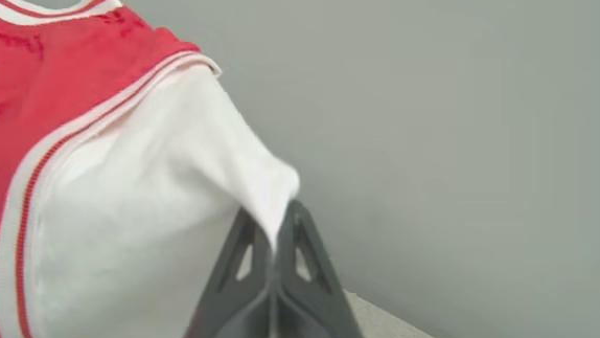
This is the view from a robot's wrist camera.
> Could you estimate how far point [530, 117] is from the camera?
46.9 cm
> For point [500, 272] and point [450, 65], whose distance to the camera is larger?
point [500, 272]
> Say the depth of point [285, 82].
56.4 cm
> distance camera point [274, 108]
58.8 cm
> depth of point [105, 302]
13.3 cm
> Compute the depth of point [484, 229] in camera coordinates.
54.9 cm
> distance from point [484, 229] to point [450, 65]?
18.1 cm
